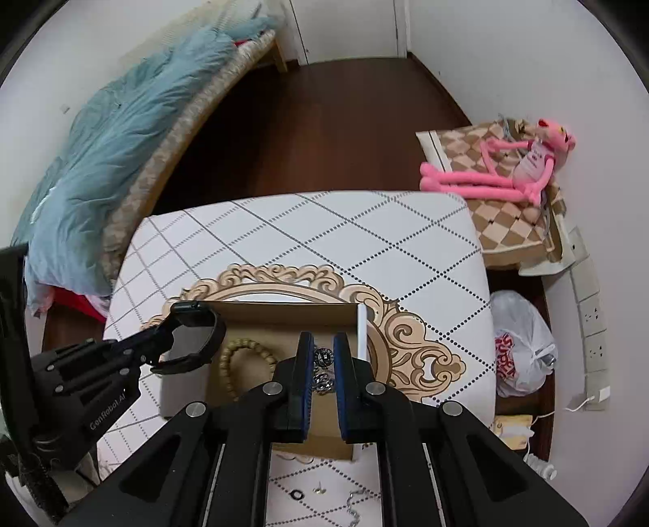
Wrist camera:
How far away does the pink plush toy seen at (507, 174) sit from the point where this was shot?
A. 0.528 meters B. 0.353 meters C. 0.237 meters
A

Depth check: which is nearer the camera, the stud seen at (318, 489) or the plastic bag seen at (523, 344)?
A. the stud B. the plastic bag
A

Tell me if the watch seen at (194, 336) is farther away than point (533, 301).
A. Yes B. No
B

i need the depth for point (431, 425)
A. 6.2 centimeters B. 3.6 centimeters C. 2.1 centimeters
A

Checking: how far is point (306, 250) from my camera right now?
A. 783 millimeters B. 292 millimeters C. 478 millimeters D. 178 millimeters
B

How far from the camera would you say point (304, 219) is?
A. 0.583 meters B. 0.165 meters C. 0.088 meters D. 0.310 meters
D

